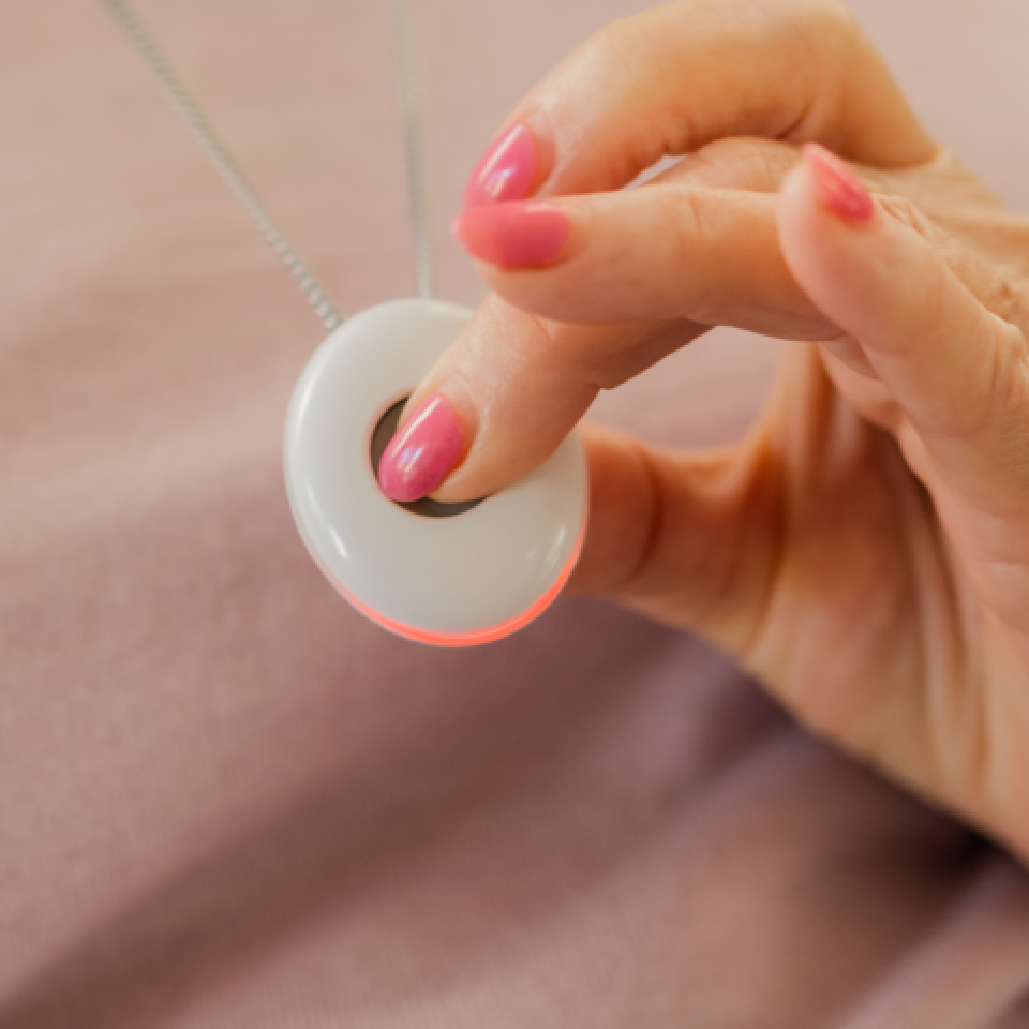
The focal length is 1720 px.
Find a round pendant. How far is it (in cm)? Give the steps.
Location: (419, 539)
Edge pixels: (320, 346), (517, 629)
Size in pixels = sqrt((517 - 320)^2 + (629 - 346)^2) = 345 px
Physical size: about 3.5 cm
Distance = focal length * physical size / size in pixels = 1720 * 3.5 / 345 = 17.4 cm
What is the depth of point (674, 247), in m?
0.156
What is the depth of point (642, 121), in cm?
17.5
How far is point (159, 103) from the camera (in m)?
0.235
